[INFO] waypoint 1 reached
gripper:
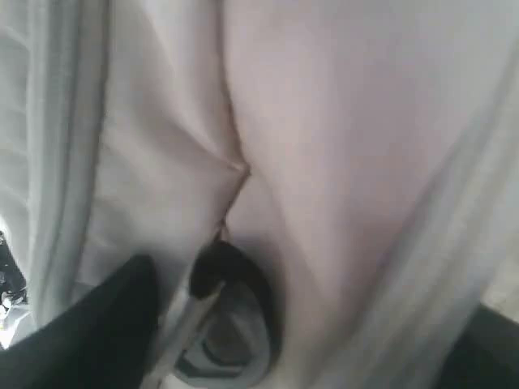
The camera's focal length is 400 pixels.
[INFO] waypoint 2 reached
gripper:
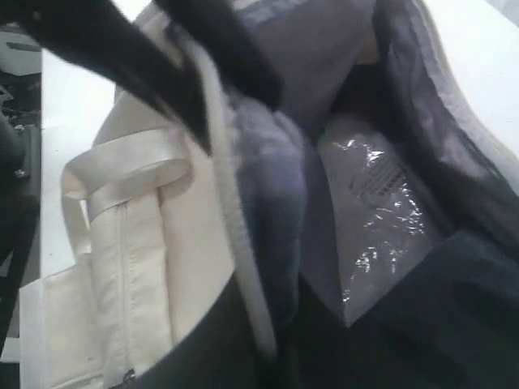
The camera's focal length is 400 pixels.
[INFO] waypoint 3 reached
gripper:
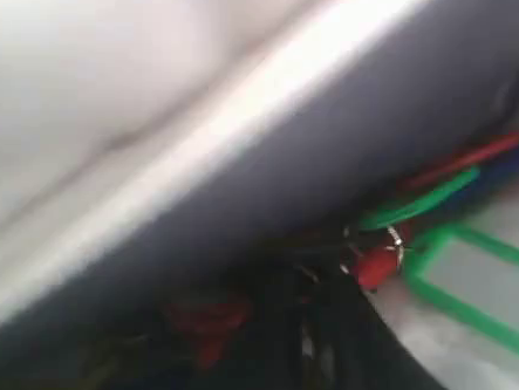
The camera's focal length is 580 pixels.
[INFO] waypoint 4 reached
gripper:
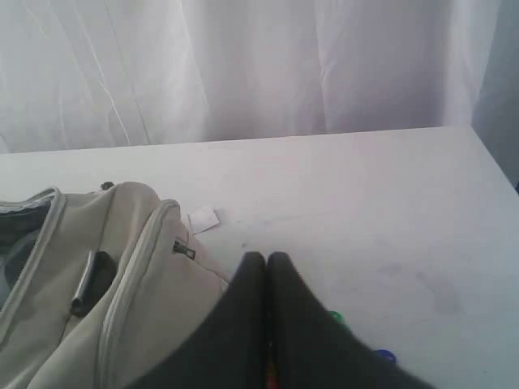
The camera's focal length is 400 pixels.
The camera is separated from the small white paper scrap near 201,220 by 0.623 m.
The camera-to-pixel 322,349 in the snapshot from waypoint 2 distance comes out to 0.069 m.
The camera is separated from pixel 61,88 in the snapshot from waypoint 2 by 0.572 m.
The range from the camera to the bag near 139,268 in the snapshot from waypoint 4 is 0.290 m.
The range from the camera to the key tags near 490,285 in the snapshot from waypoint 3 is 0.135 m.
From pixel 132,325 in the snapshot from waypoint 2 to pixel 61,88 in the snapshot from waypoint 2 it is 0.413 m.
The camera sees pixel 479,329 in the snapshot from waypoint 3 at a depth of 0.131 m.
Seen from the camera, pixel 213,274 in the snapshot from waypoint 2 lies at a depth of 0.299 m.
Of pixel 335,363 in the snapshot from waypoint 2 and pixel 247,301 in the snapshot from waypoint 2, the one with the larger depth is pixel 247,301 in the snapshot from waypoint 2.
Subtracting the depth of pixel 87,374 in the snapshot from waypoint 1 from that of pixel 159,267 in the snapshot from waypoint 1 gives 0.026 m.
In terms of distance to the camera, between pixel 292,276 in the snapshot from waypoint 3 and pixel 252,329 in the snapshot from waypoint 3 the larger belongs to pixel 292,276 in the snapshot from waypoint 3.
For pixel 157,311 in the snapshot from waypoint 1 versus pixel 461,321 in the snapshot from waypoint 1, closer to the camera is pixel 461,321 in the snapshot from waypoint 1.
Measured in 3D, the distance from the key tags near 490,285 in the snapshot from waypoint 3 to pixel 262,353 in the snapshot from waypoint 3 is 0.072 m.
